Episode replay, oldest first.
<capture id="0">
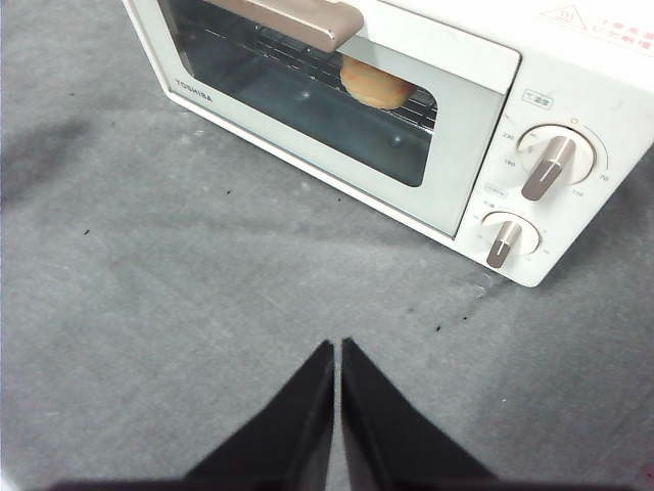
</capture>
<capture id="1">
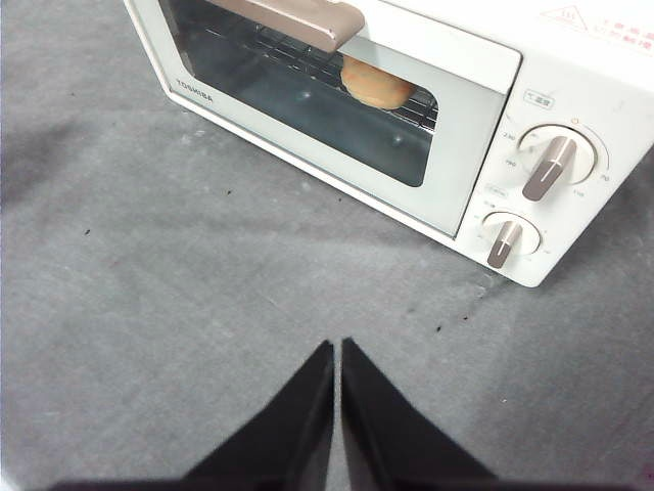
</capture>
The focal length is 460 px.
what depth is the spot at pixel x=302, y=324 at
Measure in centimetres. 35 centimeters.
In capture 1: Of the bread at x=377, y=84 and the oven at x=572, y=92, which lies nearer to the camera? The oven.
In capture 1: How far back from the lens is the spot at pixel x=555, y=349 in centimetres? 33 centimeters.
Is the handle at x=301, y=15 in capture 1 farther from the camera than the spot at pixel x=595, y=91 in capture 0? Yes.
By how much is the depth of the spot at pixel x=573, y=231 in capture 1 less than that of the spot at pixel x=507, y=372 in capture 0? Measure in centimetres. 7 centimeters.
